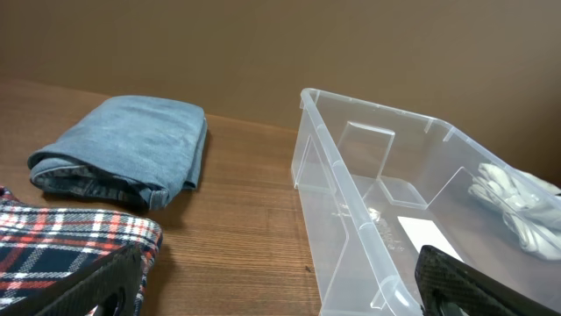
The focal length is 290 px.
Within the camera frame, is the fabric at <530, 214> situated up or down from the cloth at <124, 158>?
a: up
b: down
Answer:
b
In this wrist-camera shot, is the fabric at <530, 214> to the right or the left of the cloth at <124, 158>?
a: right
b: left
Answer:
a
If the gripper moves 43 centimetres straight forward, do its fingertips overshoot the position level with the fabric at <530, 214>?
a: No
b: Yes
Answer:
b
